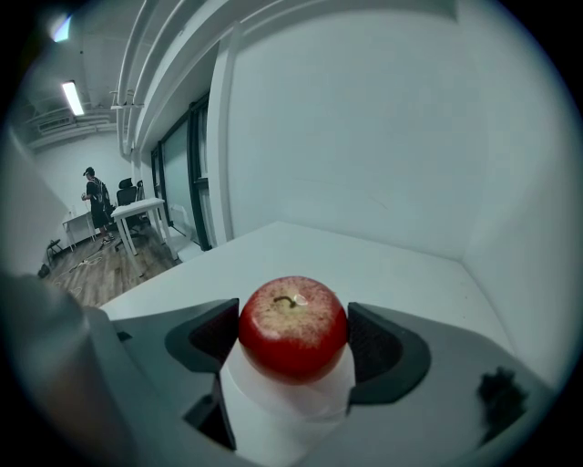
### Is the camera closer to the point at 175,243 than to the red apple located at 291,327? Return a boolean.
False

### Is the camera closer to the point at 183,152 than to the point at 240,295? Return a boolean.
False

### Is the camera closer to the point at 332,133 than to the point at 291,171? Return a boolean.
True

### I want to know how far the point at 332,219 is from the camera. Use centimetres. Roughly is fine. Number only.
41

